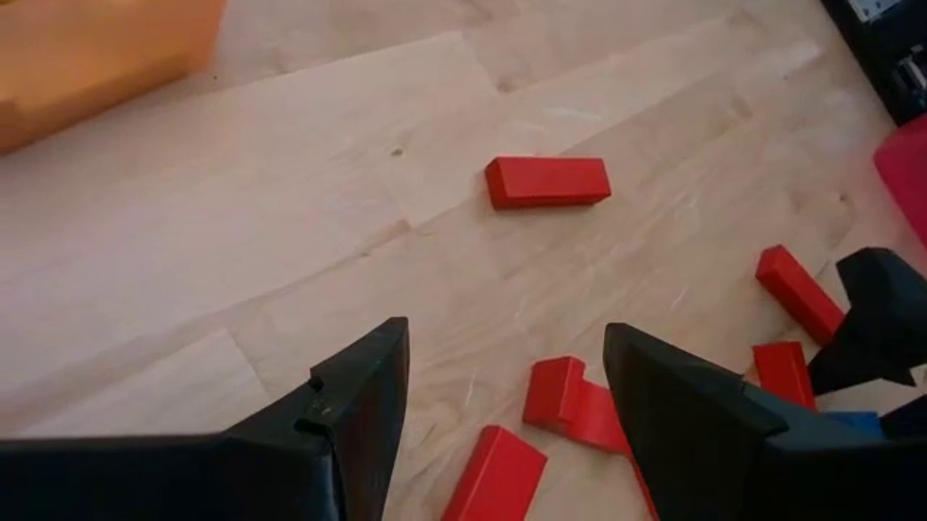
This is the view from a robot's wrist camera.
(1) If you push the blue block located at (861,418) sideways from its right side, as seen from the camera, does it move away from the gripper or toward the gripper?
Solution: toward the gripper
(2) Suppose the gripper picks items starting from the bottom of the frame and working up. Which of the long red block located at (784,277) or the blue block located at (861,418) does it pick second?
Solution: the long red block
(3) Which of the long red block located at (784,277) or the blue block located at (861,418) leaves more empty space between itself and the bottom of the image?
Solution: the long red block
